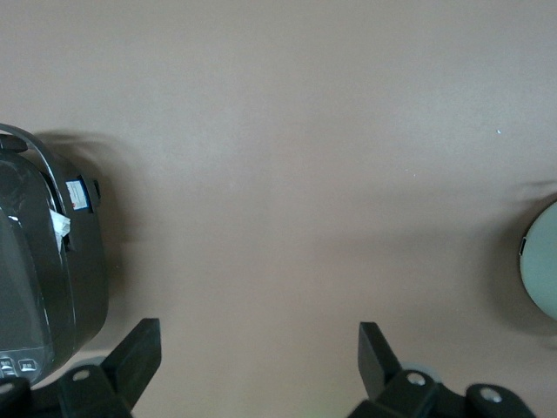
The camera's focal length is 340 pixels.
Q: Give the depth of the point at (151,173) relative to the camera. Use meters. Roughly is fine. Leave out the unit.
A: 0.61
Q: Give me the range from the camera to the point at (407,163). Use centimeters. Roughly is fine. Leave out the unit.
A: 60
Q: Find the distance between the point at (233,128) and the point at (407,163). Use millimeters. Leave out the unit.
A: 314
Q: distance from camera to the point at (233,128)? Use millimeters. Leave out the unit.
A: 594
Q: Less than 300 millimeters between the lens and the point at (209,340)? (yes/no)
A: No
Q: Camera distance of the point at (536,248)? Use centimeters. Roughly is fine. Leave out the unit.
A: 56
